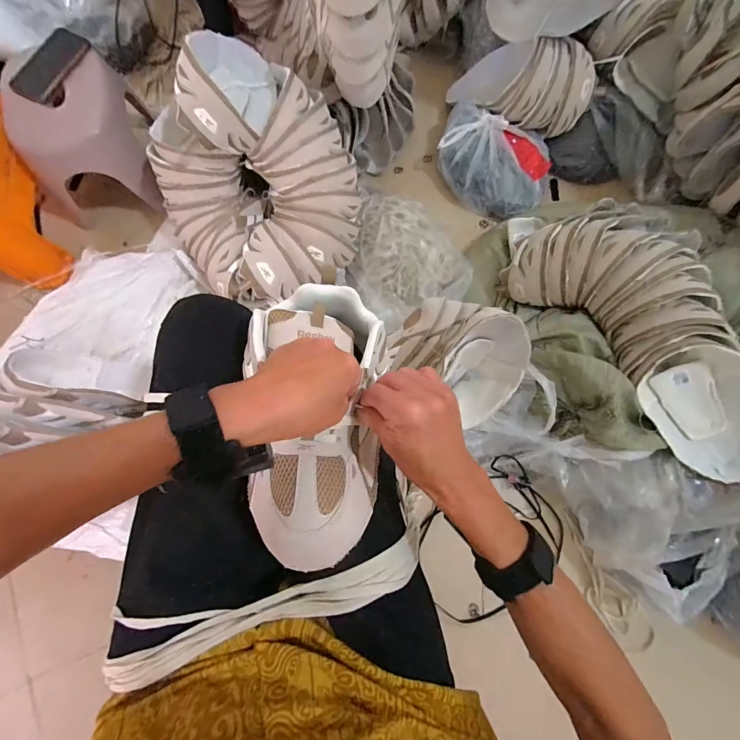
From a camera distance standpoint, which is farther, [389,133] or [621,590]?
[389,133]

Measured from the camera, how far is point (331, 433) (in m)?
0.295

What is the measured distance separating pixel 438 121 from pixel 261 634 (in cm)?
105.4

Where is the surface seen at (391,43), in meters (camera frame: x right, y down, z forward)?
(0.037, -0.556, 0.583)

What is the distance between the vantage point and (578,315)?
2.043ft

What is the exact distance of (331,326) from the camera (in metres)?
0.317

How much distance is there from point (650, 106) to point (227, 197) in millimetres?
950

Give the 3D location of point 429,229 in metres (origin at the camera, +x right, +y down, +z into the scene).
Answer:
(0.127, -0.298, 0.730)

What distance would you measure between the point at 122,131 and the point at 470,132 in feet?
2.407

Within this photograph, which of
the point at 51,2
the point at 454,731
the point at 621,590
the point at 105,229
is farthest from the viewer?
the point at 51,2

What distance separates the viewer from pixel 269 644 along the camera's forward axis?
285 mm

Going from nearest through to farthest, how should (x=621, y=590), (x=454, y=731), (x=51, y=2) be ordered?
(x=454, y=731) < (x=621, y=590) < (x=51, y=2)

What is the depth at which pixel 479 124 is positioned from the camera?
0.756 meters

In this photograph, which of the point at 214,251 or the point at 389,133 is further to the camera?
the point at 389,133

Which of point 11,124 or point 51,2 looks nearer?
point 11,124

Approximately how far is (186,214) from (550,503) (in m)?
0.922

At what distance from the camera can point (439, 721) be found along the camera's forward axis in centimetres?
27.2

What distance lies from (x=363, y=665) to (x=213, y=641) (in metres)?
0.130

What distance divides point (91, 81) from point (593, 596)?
4.444 ft

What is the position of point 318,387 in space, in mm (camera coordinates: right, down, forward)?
(-32, 11, 217)

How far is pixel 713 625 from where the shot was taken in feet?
2.079

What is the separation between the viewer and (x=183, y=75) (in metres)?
0.516

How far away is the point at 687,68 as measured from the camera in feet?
2.181
